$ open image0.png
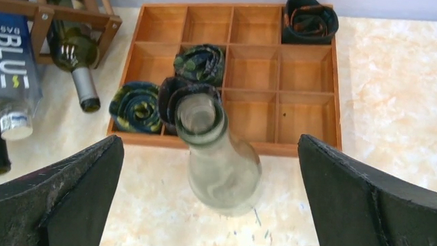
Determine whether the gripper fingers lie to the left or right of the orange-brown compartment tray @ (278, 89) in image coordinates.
left

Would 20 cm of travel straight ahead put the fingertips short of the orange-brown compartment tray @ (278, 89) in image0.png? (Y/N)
Y

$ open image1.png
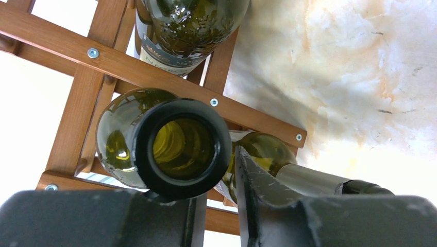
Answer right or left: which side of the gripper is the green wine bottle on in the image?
left

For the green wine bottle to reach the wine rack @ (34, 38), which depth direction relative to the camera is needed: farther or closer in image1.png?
farther

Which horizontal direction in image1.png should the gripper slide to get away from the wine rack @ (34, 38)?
right

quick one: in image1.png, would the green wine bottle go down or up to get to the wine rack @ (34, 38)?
up

